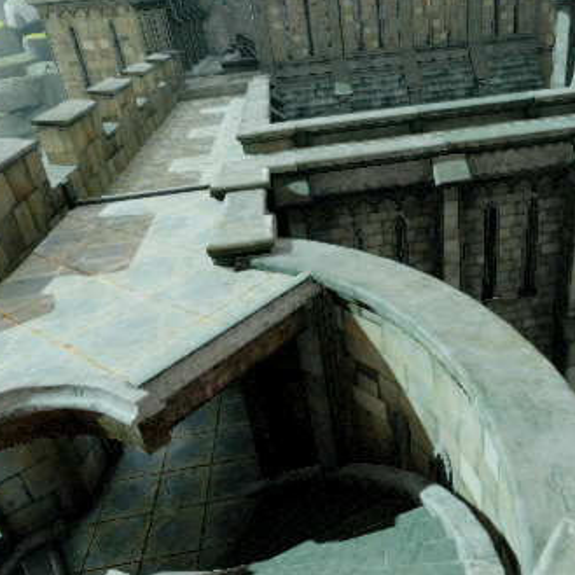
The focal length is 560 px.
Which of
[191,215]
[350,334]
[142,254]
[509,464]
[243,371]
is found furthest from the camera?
[191,215]

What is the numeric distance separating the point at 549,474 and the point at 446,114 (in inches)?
485

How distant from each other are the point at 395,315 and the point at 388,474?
2.50m

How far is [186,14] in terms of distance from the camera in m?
36.5

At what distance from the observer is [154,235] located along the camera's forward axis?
9.71 metres

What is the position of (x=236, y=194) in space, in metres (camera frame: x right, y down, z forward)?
(-0.86, -1.70, 10.50)

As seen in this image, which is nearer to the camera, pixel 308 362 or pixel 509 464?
pixel 509 464

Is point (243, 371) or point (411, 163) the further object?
point (411, 163)

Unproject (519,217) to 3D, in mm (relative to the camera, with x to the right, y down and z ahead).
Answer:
(5549, -1665, 12620)

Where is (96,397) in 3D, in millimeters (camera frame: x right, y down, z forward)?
(-1882, 1117, 6034)

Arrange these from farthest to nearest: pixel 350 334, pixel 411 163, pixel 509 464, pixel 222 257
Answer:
pixel 411 163, pixel 222 257, pixel 350 334, pixel 509 464

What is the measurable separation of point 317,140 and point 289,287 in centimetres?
860

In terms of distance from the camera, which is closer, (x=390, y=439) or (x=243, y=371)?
(x=243, y=371)

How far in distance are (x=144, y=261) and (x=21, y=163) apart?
298 centimetres

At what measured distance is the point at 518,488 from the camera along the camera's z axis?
3.78 meters

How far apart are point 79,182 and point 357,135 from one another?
22.4 ft

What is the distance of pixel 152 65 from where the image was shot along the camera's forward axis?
20264 mm

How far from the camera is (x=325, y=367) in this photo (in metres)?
7.72

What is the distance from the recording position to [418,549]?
508 centimetres

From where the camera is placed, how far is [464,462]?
19.2 ft

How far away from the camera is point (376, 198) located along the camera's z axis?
485 inches

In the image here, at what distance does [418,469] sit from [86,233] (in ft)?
22.4

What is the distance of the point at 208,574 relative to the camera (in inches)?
176
